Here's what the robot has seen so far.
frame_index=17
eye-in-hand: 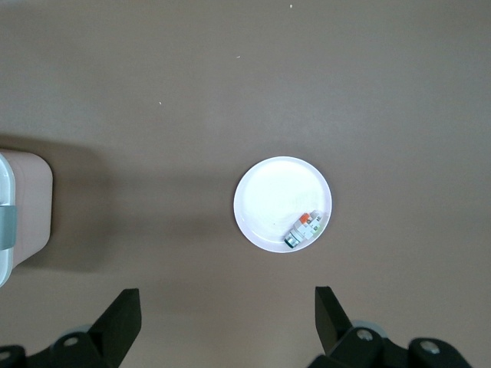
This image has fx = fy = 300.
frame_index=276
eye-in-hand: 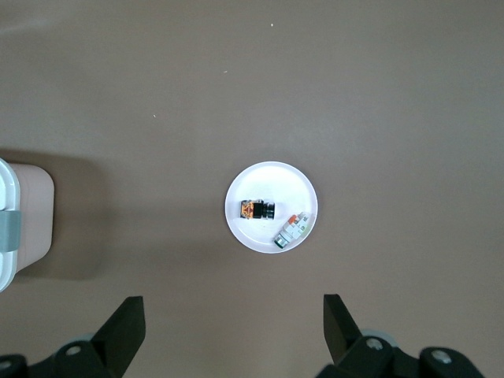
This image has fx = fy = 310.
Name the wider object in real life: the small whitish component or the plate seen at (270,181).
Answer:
plate
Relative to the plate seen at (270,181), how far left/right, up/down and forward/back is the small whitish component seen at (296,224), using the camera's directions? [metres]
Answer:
right: 0.050 / down: 0.085 / back: 0.019
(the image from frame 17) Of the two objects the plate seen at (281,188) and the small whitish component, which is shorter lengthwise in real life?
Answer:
small whitish component
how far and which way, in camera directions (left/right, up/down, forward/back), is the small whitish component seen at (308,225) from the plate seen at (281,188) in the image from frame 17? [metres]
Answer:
right: 0.046 / down: 0.069 / back: 0.020
